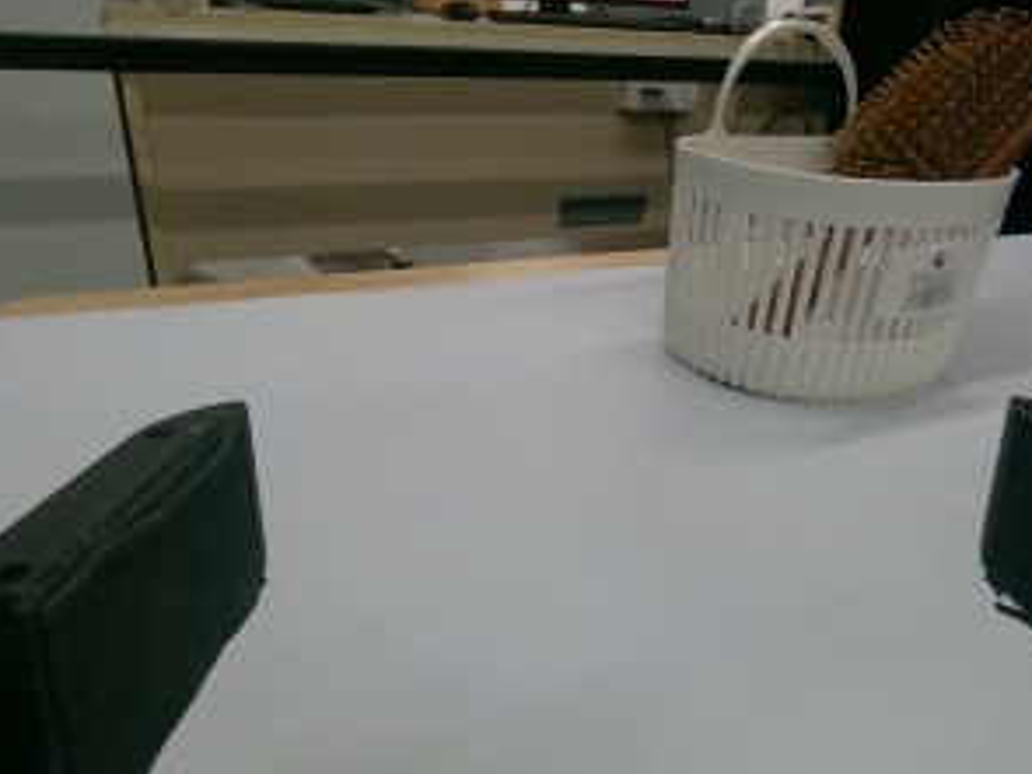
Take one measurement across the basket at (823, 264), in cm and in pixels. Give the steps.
Physical span ≈ 14.3 cm
Opposite edges: (675, 169), (978, 279)
Apparent span = √((978 - 675)² + (279 - 169)²) = 322 px
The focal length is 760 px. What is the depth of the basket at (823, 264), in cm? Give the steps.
Distance from the camera = focal length · physical span / apparent span = 760 · 14.3 / 322 = 33.8 cm
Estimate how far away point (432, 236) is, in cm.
153.9
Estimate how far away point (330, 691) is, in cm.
18.9
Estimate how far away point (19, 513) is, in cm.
24.5
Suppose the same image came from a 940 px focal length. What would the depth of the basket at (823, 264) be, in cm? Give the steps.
Distance from the camera = focal length · physical span / apparent span = 940 · 14.3 / 322 = 41.7 cm
